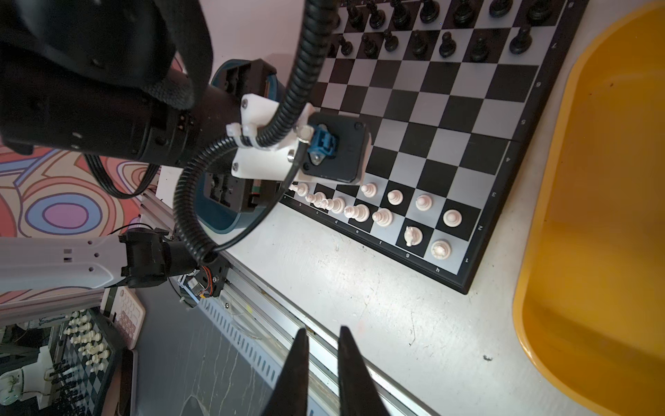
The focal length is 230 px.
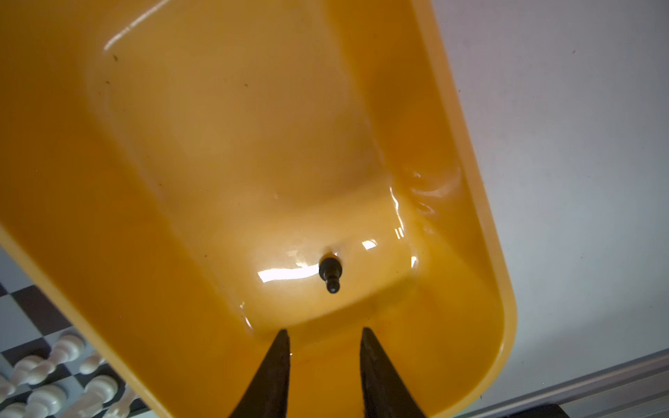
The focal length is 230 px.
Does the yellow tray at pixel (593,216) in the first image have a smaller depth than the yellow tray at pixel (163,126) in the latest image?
no
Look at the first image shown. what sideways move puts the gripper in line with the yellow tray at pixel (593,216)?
right 23.0 centimeters
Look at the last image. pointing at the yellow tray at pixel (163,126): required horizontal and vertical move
left 8.8 centimeters and up 6.6 centimeters
